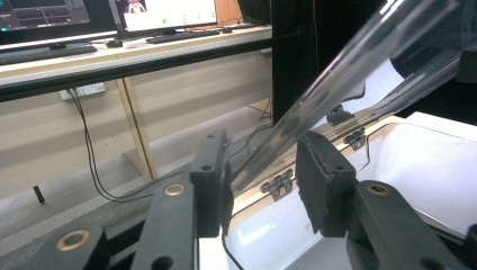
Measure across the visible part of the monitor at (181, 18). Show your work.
Real size ≈ 59.7 cm
Edges: (119, 18), (216, 18)
Apparent size = 216 − 119 = 97 px
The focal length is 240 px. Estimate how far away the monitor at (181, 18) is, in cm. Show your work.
Distance from the camera = focal length × real size ÷ apparent size = 240 × 59.7 ÷ 97 = 147.7 cm
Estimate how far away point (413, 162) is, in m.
0.263
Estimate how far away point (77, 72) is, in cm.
75.1
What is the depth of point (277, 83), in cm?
131.2
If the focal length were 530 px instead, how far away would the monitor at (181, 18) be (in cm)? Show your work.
Distance from the camera = focal length × real size ÷ apparent size = 530 × 59.7 ÷ 97 = 326.2 cm
